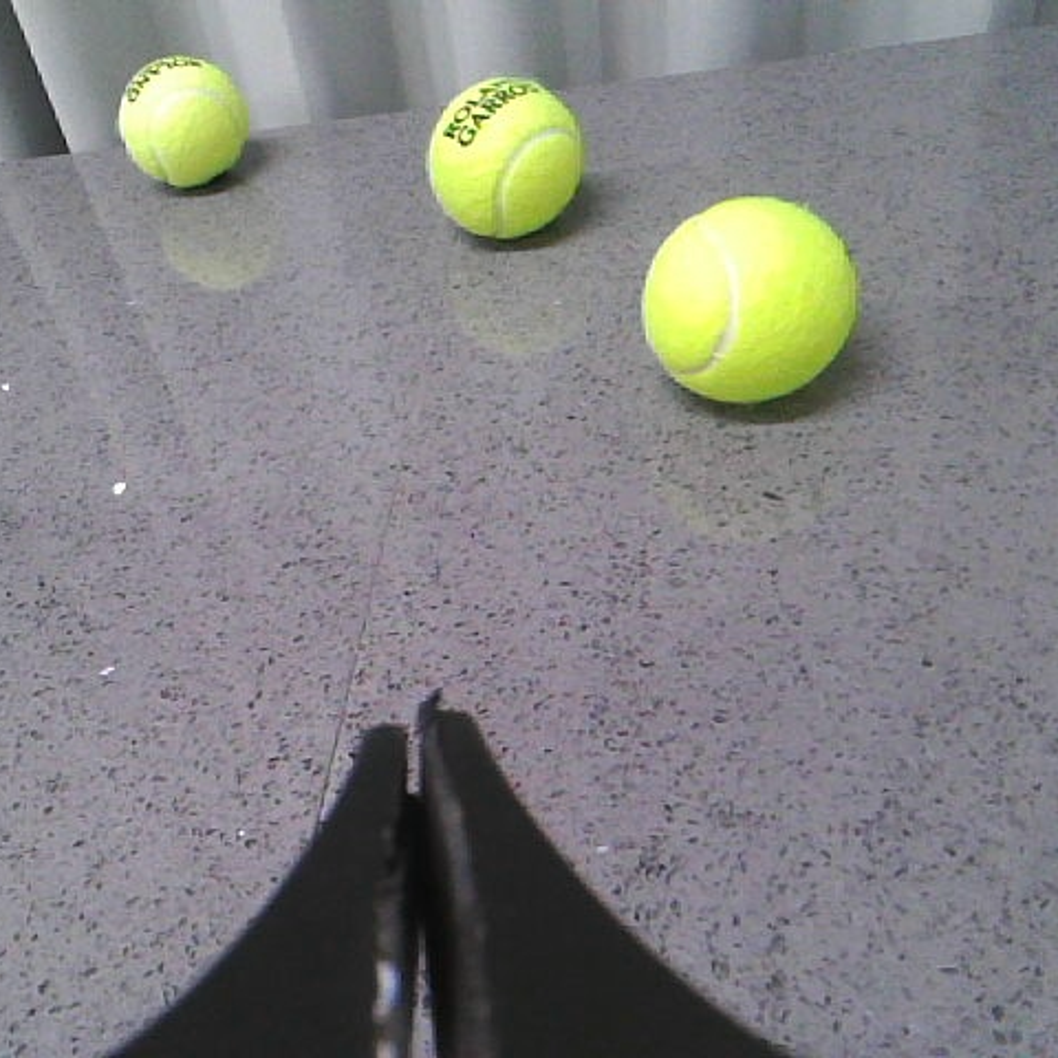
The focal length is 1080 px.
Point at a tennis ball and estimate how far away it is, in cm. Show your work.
Position in the image: (508, 142)
Edge pixels: (456, 219), (554, 97)
Size in the image = √((554 - 456)² + (219 - 97)²) = 156 px
Real size ≈ 6.4 cm
Depth = focal length × real size / size in the image = 1080 × 6.4 / 156 = 44.3 cm
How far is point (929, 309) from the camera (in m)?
0.395
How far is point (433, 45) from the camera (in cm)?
64.4
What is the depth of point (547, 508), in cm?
35.1
